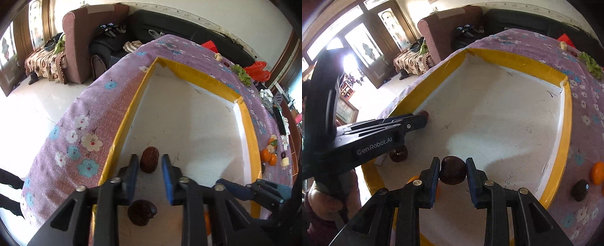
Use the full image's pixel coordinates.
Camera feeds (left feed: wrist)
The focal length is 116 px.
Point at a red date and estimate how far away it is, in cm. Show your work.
Location: (149, 159)
Edges: (145, 173), (154, 147)
Size in pixels = sqrt((154 - 145)**2 + (173 - 147)**2) = 28 px
Actual size ~ 3.2 cm
Depth = focal length * actual size / size in pixels = 116 * 3.2 / 28 = 13.3 cm
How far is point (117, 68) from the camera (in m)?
0.221
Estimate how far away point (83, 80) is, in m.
1.140
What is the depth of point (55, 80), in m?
1.107
